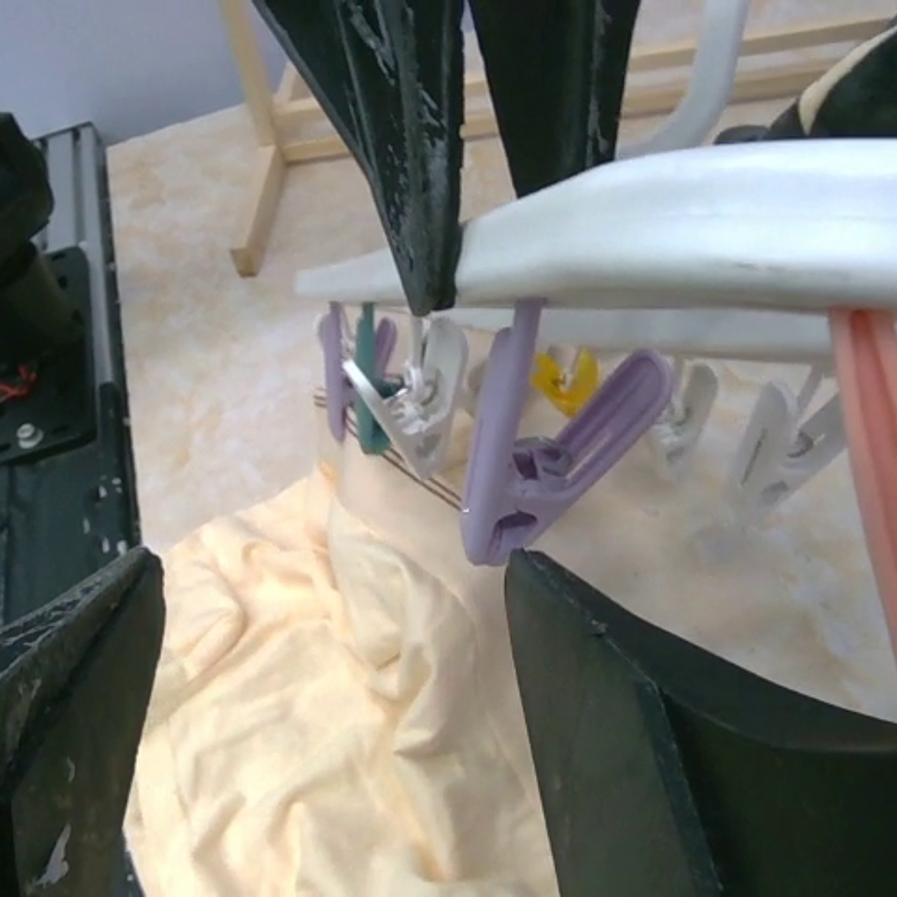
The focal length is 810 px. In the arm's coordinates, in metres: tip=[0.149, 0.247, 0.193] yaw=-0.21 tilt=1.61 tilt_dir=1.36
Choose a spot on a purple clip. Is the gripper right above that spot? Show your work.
Purple clip: pixel (527, 475)
Going straight down, the gripper lands at: (428, 849)
Offset right in the image ~ 0.037 m
Offset up in the image ~ 0.019 m
Image right, in the arm's axes = (cos(yaw), sin(yaw)) = (cos(-0.21), sin(-0.21)) = (0.978, -0.208)
Image up, in the arm's axes = (-sin(yaw), cos(yaw)) = (0.208, 0.978)
Move = offset right * image right + offset up * image up = 0.037 * (0.978, -0.208) + 0.019 * (0.208, 0.978) = (0.040, 0.011) m
New position = tip + move = (0.149, 0.247) + (0.040, 0.011) = (0.189, 0.258) m
Distance to move = sqrt(0.040**2 + 0.011**2) = 0.041 m
Lined up (within 0.02 m)? 0.041 >= 0.02, so no
